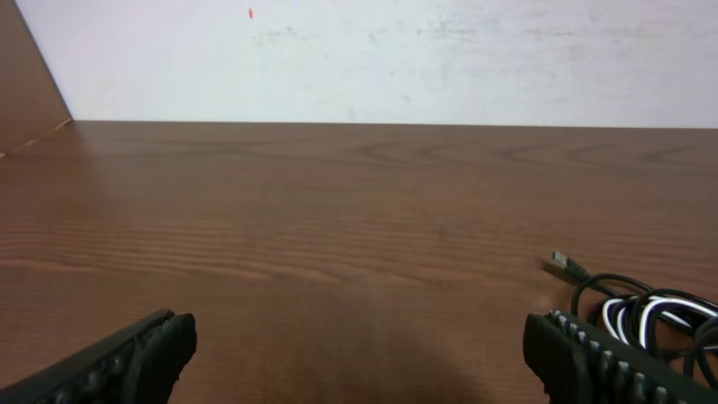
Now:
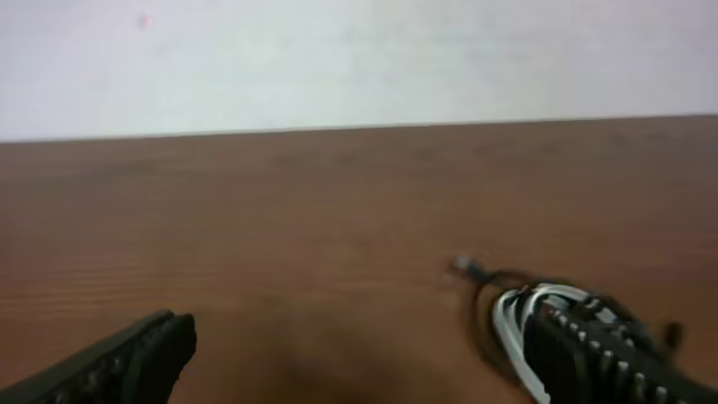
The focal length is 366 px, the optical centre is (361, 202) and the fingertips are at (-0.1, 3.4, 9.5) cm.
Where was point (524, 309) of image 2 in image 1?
[639, 315]
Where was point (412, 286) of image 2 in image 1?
[499, 279]
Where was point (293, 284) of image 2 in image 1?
[369, 266]
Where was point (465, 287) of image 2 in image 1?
[561, 287]
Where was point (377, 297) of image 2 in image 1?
[459, 286]
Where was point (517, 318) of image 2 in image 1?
[625, 327]
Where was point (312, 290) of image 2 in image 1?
[389, 273]
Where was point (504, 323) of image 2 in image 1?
[610, 330]
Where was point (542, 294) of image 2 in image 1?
[658, 305]
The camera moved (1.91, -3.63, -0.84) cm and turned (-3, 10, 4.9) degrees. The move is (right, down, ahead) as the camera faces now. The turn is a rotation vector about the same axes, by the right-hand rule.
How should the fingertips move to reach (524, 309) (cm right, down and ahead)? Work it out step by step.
Match in image 1: (639, 315)
Lens distortion: small
Corrected for the turn = (639, 315) rotated by (3, -10, -4.9) degrees = (553, 265)
Parallax in y = 265 - 309 = -44 px
Pixels from centre = 265 - 202 = 63 px
Depth = (focal length · move down - pixels from centre · move ahead) / parallax = (366 · (-3.63) - 63 · (-0.84)) / (-44) = (-1328.58 - (-52.92)) / (-44) = -1275.66 / (-44) = 29.0 cm
Right of the camera ≈ 13.1 cm
Down from the camera ≈ 8.6 cm
Offset = (right, down, depth) - fingertips = (13.1, 8.6, 29.0) - (-0.1, 3.4, 9.5) = (13.2, 5.2, 19.5) cm
Between the fingers? no
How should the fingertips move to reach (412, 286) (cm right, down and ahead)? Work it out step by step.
Match in image 1: (499, 279)
Lens distortion: small
Corrected for the turn = (499, 279) rotated by (3, -10, -4.9) degrees = (434, 247)
Parallax in y = 247 - 286 = -39 px
Pixels from centre = 247 - 202 = 45 px
Depth = (focal length · move down - pixels from centre · move ahead) / parallax = (366 · (-3.63) - 45 · (-0.84)) / (-39) = (-1328.58 - (-37.8)) / (-39) = -1290.78 / (-39) = 33.1 cm
Right of the camera = (x - centre x) · depth / focal length = (412 - 361) · 33.1 / 366 = 4.6 cm
Down from the camera = (y - centre y) · depth / focal length = (286 - 202) · 33.1 / 366 = 7.6 cm
Offset = (right, down, depth) - fingertips = (4.6, 7.6, 33.1) - (-0.1, 3.4, 9.5) = (4.7, 4.2, 23.6) cm
Between the fingers? no
